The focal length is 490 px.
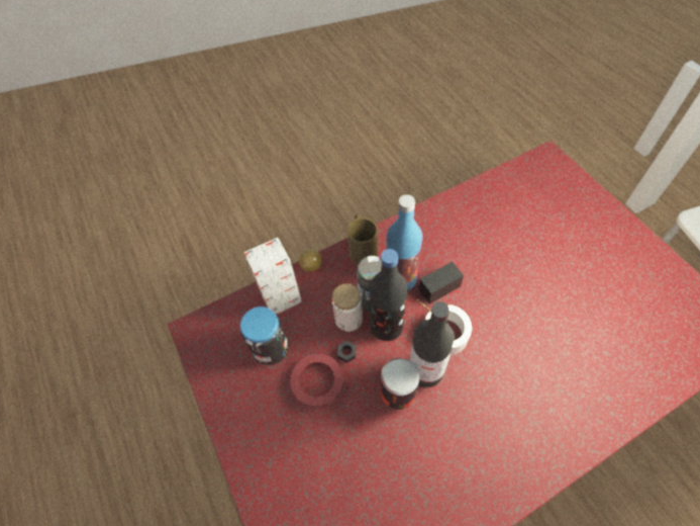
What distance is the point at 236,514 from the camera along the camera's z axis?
1.752 metres

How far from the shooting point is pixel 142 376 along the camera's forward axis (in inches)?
80.03

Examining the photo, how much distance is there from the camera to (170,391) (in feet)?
6.541

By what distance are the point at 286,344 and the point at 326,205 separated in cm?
143.9

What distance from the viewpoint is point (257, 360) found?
3.597 feet

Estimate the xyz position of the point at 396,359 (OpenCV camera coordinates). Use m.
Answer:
(0.093, 0.191, 0.980)

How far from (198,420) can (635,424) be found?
1.519m

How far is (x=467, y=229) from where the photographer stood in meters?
1.270

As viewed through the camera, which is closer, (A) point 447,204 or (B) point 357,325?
(B) point 357,325

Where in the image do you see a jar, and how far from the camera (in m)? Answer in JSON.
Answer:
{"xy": [347, 307], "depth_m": 1.034}

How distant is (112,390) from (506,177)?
1.703 m

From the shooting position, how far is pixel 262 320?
1.009 meters

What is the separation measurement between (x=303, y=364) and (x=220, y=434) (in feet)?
0.708

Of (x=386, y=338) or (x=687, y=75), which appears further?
(x=687, y=75)

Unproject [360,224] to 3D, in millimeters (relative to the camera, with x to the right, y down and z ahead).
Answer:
(25, -95, 1196)

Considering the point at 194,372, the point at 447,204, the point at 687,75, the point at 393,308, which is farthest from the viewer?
the point at 687,75

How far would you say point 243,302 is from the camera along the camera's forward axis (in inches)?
46.77

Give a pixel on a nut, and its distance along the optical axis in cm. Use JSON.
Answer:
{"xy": [342, 348], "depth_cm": 110.2}

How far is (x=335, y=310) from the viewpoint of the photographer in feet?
3.485
